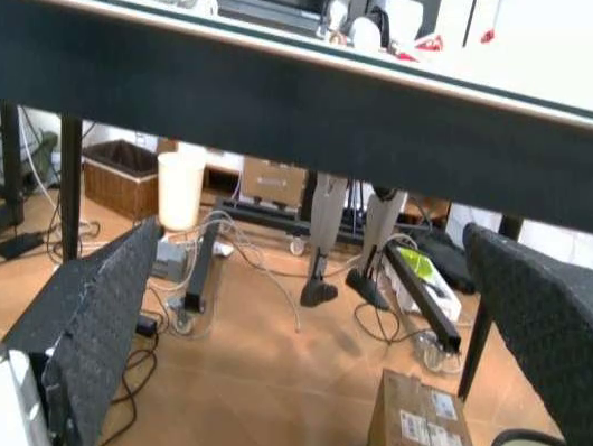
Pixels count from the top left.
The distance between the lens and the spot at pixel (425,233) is 86.9 inches.
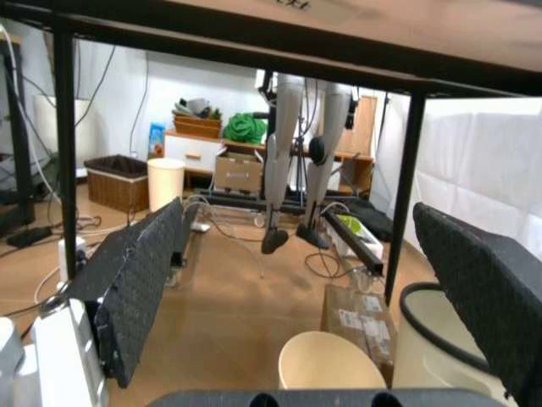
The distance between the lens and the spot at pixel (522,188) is 47.4 inches.
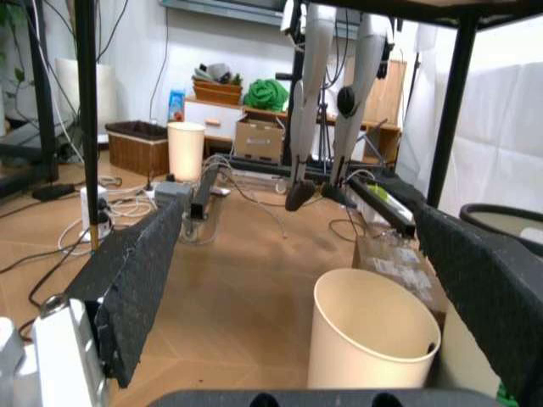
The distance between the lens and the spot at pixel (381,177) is 82.2 inches.
